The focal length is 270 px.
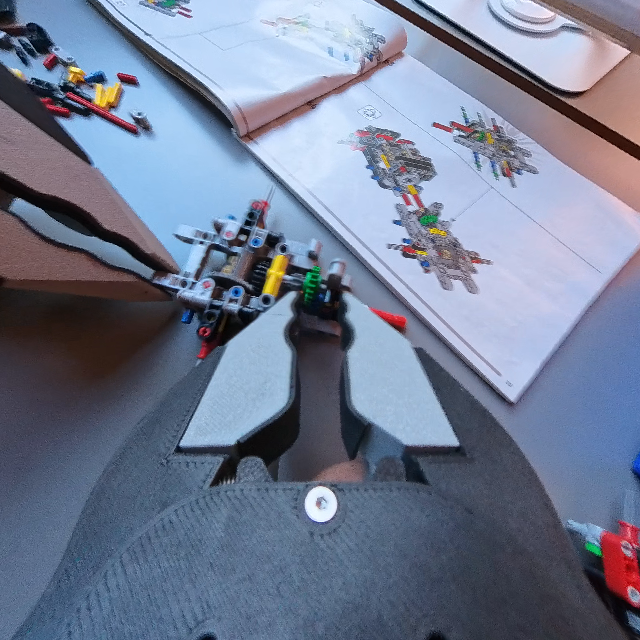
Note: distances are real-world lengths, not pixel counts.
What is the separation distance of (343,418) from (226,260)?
119 millimetres

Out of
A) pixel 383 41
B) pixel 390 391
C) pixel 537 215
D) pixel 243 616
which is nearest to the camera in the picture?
pixel 243 616

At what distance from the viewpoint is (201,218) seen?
0.600 ft

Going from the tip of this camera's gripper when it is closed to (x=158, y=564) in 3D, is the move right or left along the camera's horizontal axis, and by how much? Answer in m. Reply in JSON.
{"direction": "left", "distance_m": 0.025}

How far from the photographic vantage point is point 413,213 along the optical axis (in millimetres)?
195

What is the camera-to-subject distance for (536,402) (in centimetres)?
16.0

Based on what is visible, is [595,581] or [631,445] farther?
[631,445]

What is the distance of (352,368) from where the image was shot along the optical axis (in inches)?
3.42

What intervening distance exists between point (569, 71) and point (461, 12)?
0.129 metres

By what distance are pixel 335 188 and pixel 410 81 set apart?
145mm

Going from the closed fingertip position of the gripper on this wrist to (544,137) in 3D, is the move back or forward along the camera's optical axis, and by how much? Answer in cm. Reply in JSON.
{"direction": "forward", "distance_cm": 8.5}

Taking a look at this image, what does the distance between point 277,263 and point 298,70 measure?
0.188 m

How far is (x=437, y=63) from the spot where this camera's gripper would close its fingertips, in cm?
28.2

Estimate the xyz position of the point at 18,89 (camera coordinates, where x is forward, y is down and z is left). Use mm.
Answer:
(106, -91, 119)

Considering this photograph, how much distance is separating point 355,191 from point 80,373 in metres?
0.205

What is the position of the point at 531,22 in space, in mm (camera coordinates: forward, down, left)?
(287, -318, -226)

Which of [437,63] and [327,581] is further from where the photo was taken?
[437,63]

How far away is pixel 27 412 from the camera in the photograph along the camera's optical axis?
0.449 feet

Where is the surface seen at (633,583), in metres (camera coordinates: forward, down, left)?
(0.112, 0.110, -0.131)

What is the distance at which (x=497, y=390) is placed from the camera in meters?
0.158

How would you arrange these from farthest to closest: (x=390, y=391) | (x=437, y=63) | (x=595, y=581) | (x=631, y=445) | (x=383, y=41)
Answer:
1. (x=437, y=63)
2. (x=383, y=41)
3. (x=631, y=445)
4. (x=595, y=581)
5. (x=390, y=391)

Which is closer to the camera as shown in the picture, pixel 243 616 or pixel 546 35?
pixel 243 616

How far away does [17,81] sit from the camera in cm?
10.6

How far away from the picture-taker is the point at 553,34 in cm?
28.8

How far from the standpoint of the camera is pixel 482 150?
0.723 ft

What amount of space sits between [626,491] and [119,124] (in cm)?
38.9

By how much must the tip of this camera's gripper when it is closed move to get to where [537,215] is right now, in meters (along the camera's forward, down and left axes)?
(0.050, -0.065, -0.165)
